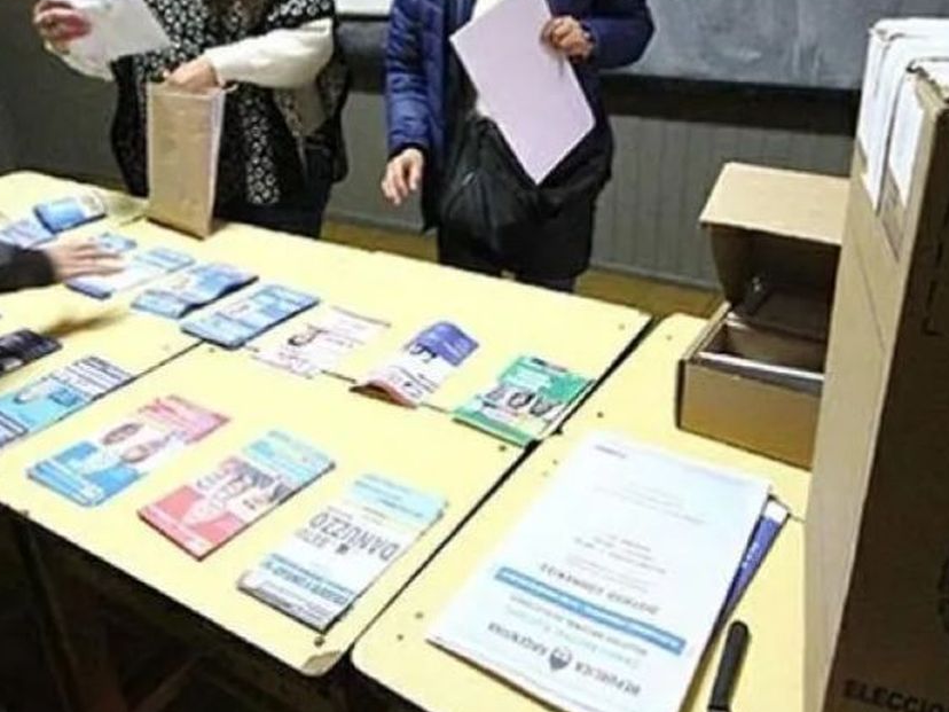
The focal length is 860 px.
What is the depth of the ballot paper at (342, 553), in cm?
80.3
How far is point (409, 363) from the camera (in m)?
1.079
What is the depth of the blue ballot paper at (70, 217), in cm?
168.3
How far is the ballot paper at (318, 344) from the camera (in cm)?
116.4
